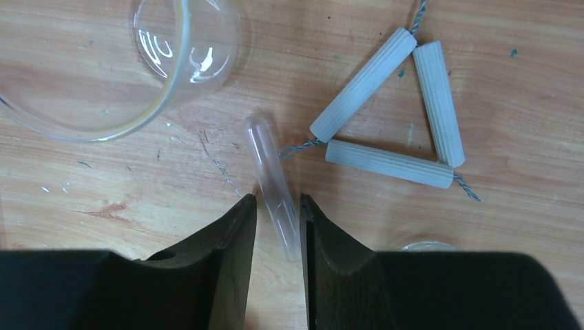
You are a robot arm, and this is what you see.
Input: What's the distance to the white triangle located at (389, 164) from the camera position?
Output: 13.1 cm.
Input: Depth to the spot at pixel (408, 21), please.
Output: 12.1 cm.
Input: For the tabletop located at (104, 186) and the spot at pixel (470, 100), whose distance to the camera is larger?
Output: The tabletop located at (104, 186).
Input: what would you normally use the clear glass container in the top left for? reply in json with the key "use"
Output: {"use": "holding liquids"}
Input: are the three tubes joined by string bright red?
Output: no, they're pale blue
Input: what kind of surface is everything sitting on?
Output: it's all on a light brown wooden surface with some specks and marks on it.
